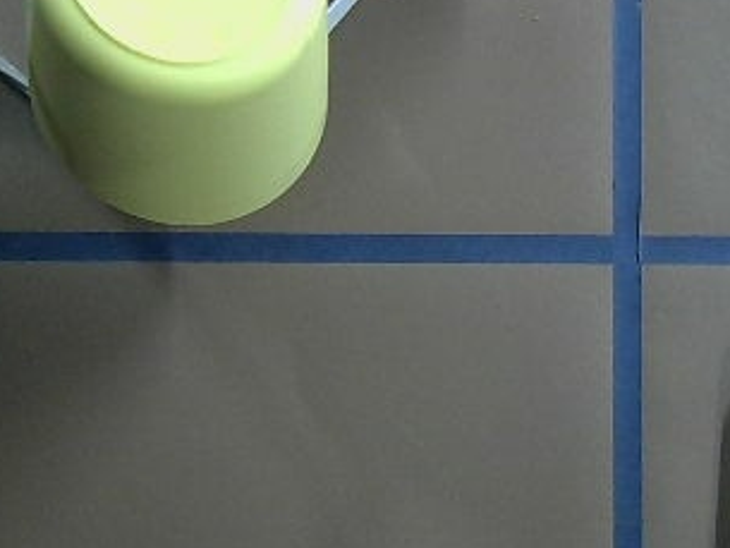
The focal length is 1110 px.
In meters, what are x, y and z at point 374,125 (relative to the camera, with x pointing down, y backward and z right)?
(-0.050, -0.386, 0.004)

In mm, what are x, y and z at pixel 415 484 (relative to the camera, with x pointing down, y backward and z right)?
(71, -372, 17)

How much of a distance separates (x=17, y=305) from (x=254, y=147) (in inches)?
6.25

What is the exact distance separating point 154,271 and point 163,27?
16.7 centimetres

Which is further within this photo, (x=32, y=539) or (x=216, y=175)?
(x=32, y=539)

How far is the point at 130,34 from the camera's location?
22.9cm

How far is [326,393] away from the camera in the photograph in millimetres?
378

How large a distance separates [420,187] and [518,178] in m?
0.033

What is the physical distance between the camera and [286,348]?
1.249ft

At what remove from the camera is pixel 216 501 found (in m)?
0.377

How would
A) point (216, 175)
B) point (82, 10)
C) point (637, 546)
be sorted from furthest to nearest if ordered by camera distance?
1. point (637, 546)
2. point (216, 175)
3. point (82, 10)

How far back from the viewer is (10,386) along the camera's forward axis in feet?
1.270

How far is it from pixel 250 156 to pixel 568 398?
155mm

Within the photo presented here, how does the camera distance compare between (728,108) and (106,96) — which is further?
(728,108)

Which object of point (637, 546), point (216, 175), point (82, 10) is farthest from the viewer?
point (637, 546)

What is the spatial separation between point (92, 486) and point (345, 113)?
0.151 meters

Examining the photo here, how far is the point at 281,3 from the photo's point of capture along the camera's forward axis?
23.3 cm

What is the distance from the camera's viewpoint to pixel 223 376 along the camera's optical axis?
1.251ft

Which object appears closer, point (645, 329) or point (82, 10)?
point (82, 10)

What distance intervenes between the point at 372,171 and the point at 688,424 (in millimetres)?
138

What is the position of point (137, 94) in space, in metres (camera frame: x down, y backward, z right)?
(-0.035, -0.234, -0.044)

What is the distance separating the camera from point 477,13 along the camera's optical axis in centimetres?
38.6

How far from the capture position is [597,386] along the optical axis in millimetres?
370
